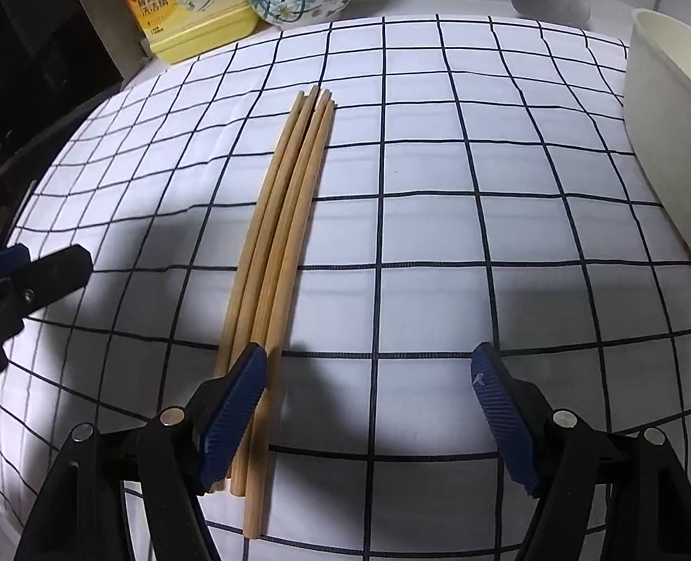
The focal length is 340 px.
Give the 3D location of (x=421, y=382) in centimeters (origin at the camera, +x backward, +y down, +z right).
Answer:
(-11.8, 3.8, 2.7)

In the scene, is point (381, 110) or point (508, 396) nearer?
point (508, 396)

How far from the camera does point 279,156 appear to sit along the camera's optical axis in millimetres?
181

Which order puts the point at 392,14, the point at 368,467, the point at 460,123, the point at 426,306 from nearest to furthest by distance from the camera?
1. the point at 368,467
2. the point at 426,306
3. the point at 460,123
4. the point at 392,14

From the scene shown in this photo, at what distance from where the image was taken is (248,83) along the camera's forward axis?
234mm

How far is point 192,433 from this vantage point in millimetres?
71

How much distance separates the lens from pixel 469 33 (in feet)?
0.69

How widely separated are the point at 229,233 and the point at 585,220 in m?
0.18

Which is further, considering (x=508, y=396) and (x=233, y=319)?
(x=233, y=319)

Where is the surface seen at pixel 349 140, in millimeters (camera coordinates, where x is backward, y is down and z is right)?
(-181, -79, 1)

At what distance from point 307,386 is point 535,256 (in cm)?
11.0

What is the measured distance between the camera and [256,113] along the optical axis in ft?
0.69

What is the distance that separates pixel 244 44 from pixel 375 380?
31.3 cm

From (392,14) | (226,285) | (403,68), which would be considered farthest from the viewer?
(392,14)

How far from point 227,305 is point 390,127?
0.432ft

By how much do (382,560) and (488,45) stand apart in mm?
327

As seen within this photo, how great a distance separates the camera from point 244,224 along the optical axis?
0.541 ft

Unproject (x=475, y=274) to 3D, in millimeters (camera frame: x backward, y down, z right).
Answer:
(-133, -2, 54)

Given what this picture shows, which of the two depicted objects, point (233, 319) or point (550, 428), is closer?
point (550, 428)

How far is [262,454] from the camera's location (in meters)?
0.11

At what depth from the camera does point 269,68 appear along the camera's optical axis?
0.24 meters

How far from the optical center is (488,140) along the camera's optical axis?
0.17 meters

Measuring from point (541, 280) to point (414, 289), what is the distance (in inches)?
2.17
